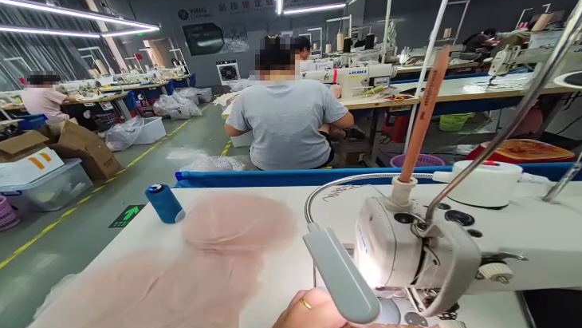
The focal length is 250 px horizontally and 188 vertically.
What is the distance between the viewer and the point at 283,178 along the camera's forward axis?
0.697 metres

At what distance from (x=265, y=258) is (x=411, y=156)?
313mm

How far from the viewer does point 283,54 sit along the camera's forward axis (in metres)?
1.075

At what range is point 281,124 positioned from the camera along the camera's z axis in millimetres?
1006

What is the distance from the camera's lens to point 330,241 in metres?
0.195

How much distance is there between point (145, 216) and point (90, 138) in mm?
2162

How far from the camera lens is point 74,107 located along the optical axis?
2.621 metres

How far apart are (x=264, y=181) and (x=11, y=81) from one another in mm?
5876

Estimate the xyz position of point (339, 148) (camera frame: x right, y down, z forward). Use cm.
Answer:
(37.4, -15.9, 201.4)

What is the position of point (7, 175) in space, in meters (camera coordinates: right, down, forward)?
(-1.903, 0.099, 1.464)

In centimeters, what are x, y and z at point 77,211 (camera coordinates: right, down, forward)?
(-163.7, 47.7, 170.9)

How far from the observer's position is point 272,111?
0.984 meters

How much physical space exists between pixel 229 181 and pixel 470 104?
1.874 meters

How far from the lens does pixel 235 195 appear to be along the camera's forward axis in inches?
18.54

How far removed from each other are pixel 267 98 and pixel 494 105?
1.692m

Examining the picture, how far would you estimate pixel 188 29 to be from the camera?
5.659 m

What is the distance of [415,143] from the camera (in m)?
0.170
